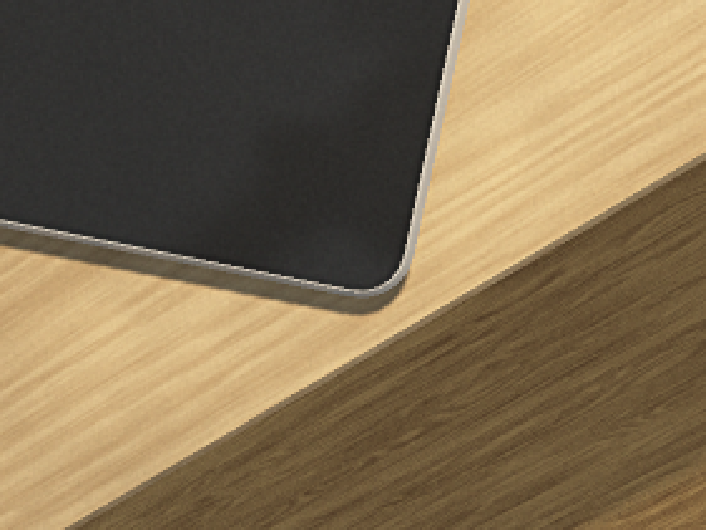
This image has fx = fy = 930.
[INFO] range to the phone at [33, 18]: 177mm
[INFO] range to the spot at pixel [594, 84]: 182mm
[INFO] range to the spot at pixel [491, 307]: 1130mm
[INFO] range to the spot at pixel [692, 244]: 1097mm
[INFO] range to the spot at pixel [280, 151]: 180mm
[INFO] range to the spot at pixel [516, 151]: 186mm
